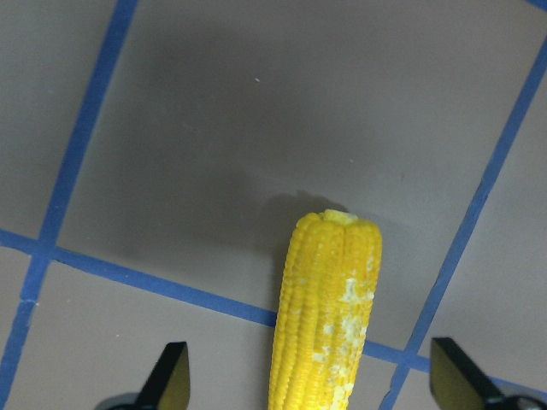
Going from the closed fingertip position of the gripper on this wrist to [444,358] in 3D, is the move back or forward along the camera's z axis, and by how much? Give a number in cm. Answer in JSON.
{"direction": "back", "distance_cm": 2.7}

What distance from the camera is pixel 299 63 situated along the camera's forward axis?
8.79 inches

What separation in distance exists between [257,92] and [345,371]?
0.16m

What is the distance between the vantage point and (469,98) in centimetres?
23.7

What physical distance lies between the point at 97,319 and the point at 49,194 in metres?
0.08

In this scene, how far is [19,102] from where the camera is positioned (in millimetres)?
212

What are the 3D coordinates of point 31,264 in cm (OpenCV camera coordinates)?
(-14.1, 3.3, 22.7)

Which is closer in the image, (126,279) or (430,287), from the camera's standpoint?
(126,279)

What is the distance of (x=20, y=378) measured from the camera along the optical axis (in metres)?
0.24

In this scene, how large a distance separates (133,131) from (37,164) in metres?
0.06

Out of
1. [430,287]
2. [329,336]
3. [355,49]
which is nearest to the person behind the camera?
[329,336]

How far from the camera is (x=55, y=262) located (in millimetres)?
229

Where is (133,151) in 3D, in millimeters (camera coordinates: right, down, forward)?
(-80, -31, 223)

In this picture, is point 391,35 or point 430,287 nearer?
point 391,35

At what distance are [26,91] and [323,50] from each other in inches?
6.43

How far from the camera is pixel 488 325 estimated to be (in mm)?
265

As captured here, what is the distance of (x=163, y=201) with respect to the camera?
22.9 cm

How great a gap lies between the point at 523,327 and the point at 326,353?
0.509ft

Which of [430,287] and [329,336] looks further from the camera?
[430,287]

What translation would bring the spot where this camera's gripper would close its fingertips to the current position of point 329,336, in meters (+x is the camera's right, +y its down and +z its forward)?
(0.015, 0.010, 0.044)

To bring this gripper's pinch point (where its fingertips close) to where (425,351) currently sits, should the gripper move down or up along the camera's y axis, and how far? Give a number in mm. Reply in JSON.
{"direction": "down", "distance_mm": 39}

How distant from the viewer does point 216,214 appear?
9.18 inches

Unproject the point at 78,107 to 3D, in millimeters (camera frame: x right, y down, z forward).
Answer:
(-108, -54, 216)

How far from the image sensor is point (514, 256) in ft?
0.85

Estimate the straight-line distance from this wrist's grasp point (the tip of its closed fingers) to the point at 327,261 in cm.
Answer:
5.1

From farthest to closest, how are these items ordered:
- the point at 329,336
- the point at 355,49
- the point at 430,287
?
the point at 430,287 → the point at 355,49 → the point at 329,336

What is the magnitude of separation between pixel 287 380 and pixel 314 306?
48 millimetres
